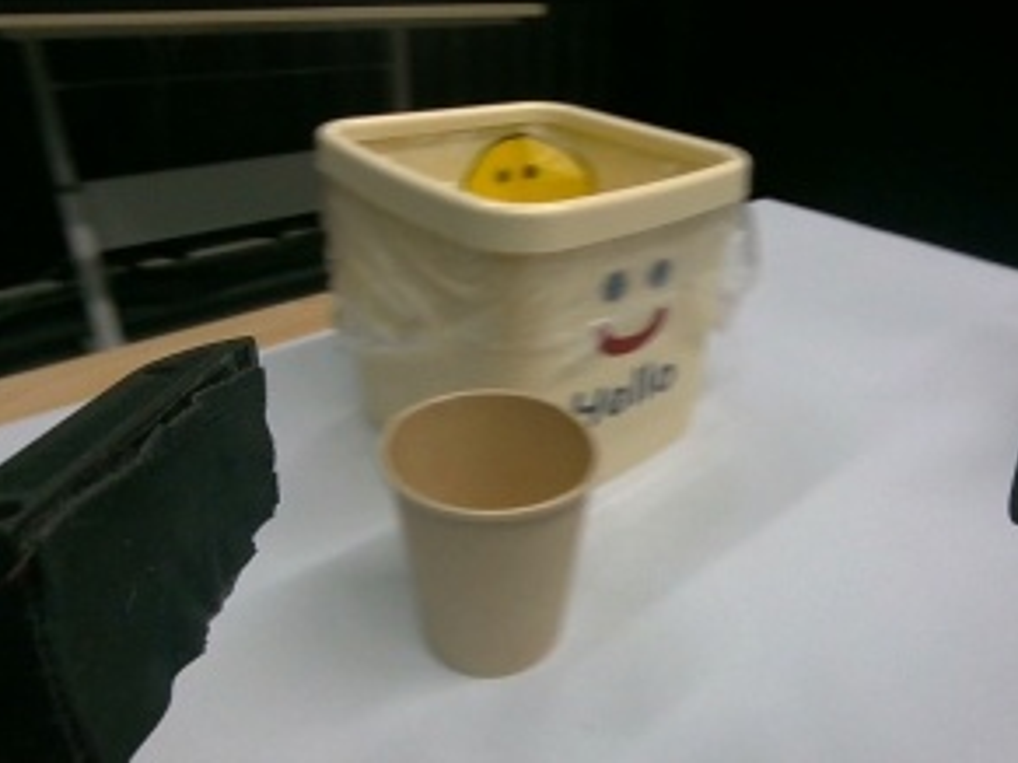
Teleop here, how wide is the cup so I can set the jaws?
1: 0.06 meters
2: 0.10 meters
1: 0.06 meters
I'd like the real length of the cup, please.
1: 0.10 meters
2: 0.02 meters
3: 0.03 meters
4: 0.05 meters
1: 0.10 meters
distance the cup near 484,449 and the bin near 557,299
1: 0.03 meters
2: 0.06 meters
3: 0.01 meters
2: 0.06 meters
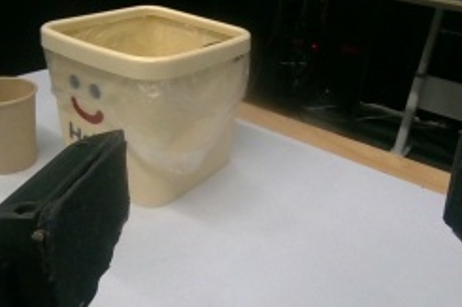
Teleop here, how wide is the bin so I can set the jaws?
1: 0.18 meters
2: 0.09 meters
3: 0.05 meters
1: 0.18 meters
